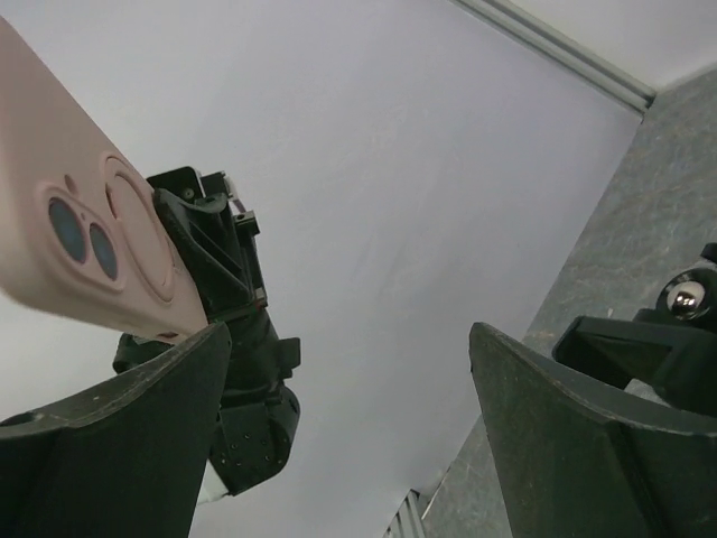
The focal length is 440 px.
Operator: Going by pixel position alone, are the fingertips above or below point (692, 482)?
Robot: The fingertips appear above point (692, 482) in the image.
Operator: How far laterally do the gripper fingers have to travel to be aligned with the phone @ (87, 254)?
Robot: I'd say 6.2 cm to the left.
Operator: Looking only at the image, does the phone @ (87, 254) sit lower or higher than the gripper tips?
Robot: In the image, the phone @ (87, 254) appears higher than the gripper tips.
